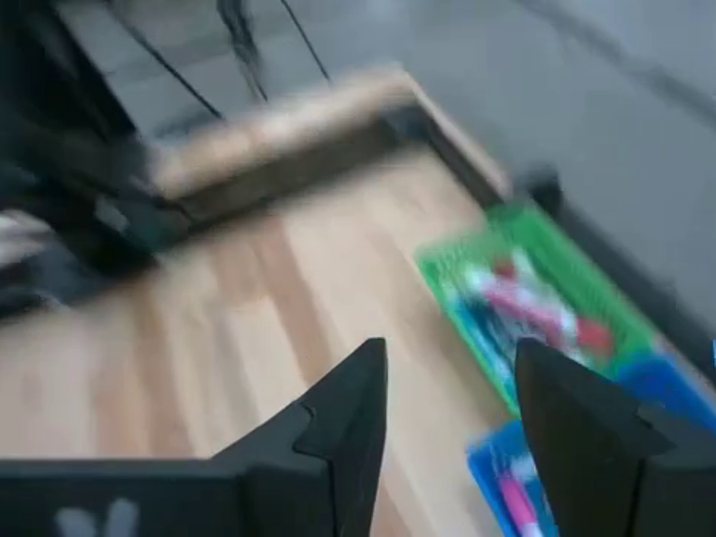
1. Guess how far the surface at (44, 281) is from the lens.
The depth is 19.9 inches.
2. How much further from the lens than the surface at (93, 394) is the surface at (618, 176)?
Something like 44.5 inches.
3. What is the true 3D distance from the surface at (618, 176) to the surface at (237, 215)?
roughly 58.0 inches
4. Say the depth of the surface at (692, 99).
The surface at (692, 99) sits about 68.2 inches away.
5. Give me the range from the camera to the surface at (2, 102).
It's about 15.8 inches away.
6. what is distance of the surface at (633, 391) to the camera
The surface at (633, 391) sits about 12.6 inches away.
